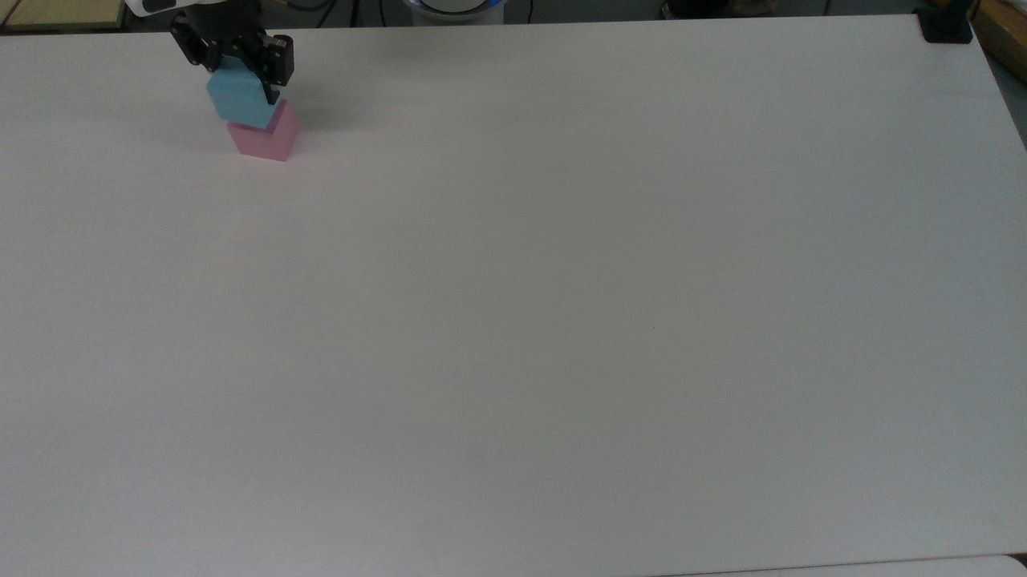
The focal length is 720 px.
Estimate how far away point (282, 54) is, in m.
0.811
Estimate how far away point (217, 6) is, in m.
0.742
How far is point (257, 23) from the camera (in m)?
0.792
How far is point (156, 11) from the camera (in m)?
0.708
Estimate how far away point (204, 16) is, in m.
0.745
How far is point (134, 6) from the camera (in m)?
0.692
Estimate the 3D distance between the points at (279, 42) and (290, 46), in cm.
1.4
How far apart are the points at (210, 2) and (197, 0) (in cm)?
1.2
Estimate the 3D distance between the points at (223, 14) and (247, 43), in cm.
6.1
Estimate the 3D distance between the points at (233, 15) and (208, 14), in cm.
2.4
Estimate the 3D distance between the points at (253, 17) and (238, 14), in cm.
2.5
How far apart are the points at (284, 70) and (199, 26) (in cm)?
10.0
